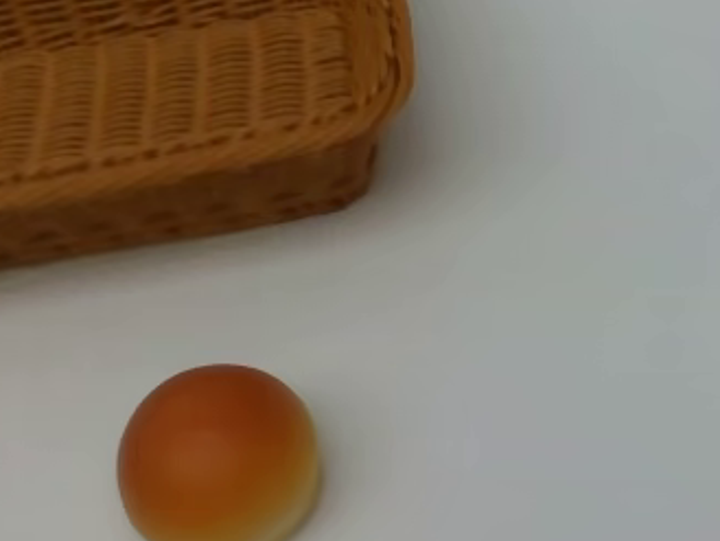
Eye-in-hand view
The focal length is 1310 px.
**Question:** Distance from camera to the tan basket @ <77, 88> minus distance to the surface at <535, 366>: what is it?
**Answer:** 17.2 centimetres.

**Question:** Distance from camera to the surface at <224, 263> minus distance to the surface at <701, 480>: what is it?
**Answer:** 12.1 centimetres.

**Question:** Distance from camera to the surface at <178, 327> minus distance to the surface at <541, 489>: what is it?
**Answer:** 8.9 centimetres.

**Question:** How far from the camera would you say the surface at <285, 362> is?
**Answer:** 52.1 centimetres.

